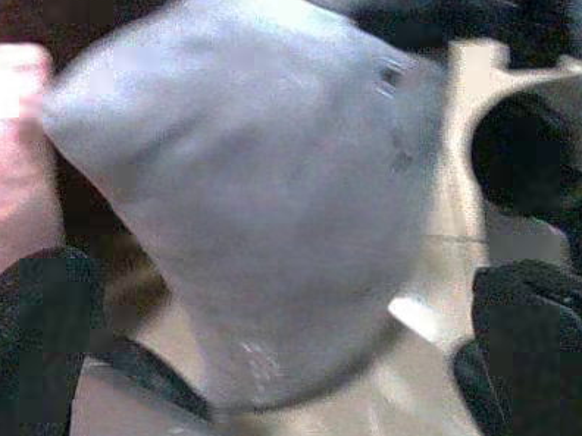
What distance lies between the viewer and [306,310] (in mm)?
467

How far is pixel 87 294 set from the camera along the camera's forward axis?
3.54 inches

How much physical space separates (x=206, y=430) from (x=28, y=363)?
0.17 m

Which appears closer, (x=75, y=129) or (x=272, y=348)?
(x=75, y=129)

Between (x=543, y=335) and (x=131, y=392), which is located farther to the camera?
(x=131, y=392)

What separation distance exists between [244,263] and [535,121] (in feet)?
0.71

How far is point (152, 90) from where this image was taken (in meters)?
0.31

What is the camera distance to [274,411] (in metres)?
0.66

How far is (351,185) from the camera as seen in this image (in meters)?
0.39

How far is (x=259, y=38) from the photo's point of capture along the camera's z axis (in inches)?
12.80

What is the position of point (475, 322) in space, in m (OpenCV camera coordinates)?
(0.032, 0.018, 0.106)

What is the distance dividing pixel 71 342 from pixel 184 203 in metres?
0.27

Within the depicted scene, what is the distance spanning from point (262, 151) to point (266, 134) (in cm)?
1.1

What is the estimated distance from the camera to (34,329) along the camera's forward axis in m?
0.07

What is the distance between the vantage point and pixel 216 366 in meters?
0.54

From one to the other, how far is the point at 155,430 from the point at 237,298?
0.676 feet

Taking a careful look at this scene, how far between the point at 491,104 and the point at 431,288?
336 millimetres

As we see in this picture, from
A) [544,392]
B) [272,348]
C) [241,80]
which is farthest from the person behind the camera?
[272,348]

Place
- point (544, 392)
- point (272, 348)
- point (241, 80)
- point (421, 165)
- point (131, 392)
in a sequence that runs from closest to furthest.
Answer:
1. point (544, 392)
2. point (131, 392)
3. point (241, 80)
4. point (421, 165)
5. point (272, 348)

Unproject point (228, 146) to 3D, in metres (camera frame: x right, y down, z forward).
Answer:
(-0.035, -0.040, 0.336)

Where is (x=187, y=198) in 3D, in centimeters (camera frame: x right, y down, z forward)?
(-6.1, -1.1, 34.9)

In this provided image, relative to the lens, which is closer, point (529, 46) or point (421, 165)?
point (529, 46)

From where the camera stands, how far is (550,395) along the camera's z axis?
8.3cm
